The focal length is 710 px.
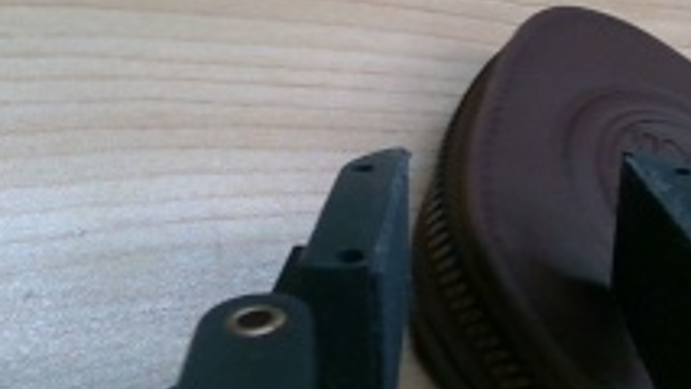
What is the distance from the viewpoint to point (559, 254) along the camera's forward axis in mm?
99

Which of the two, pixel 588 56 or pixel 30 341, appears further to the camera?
pixel 588 56

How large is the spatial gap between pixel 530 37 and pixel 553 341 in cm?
7.4

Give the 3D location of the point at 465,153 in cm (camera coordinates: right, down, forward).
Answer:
(1.9, -0.6, 10.9)

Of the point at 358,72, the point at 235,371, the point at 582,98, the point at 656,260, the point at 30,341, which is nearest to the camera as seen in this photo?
the point at 235,371

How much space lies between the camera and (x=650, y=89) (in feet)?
0.487

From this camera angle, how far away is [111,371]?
4.31 inches

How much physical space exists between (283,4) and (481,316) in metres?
0.099

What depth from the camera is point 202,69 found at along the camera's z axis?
0.483ft

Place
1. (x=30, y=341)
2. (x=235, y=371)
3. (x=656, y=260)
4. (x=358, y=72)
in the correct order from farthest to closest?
(x=358, y=72) → (x=30, y=341) → (x=656, y=260) → (x=235, y=371)

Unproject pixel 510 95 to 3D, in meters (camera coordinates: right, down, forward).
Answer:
(0.030, -0.018, 0.122)

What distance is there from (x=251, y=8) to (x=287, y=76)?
0.068 ft

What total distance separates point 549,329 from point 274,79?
0.279ft

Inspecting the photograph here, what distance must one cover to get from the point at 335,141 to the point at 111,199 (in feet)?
0.148

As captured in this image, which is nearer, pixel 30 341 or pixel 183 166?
pixel 30 341

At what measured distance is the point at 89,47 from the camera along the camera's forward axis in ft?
0.463

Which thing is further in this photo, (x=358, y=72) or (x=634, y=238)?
(x=358, y=72)

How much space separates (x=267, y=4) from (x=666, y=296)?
0.378 ft

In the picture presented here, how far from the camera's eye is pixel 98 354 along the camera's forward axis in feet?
0.362

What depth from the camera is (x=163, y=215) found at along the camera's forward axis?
0.126m

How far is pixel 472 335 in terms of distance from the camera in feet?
0.314

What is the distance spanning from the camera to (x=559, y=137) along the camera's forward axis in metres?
0.120

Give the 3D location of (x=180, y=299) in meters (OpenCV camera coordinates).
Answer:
(-0.026, 0.017, 0.119)
